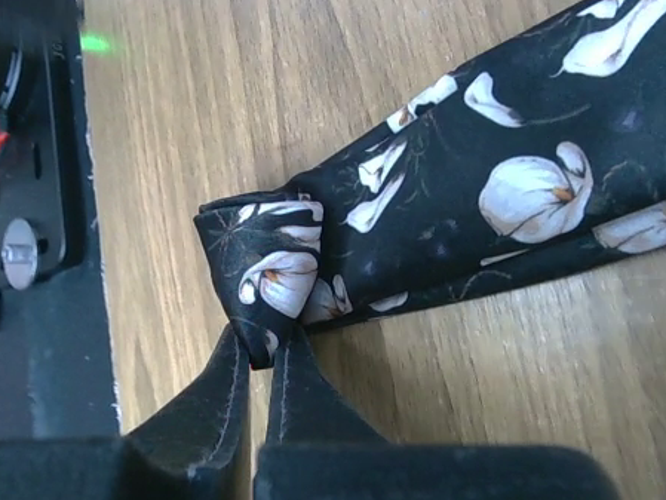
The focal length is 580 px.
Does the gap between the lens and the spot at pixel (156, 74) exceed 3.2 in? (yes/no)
Yes.
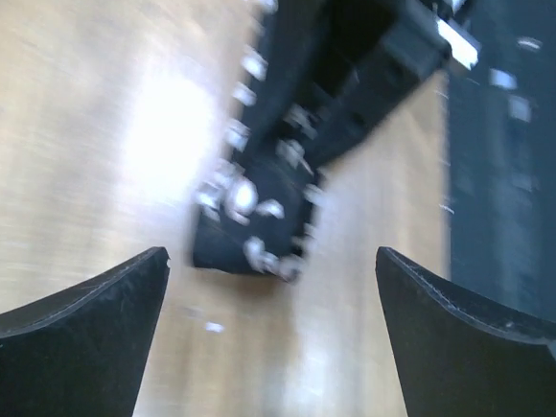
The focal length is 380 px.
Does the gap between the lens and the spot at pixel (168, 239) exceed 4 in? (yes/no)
Yes.
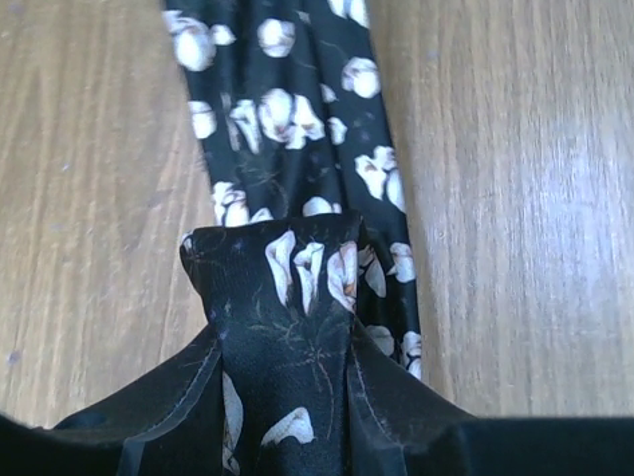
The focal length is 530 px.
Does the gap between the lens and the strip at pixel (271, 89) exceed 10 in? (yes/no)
No.
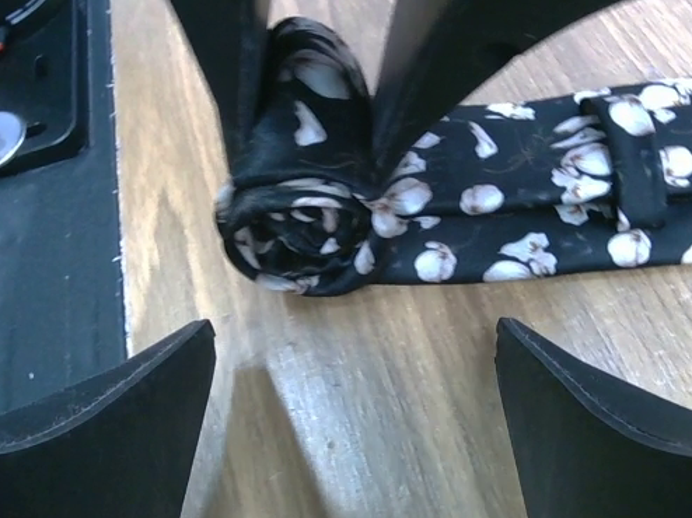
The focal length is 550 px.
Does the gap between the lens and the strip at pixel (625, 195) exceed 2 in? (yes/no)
Yes.
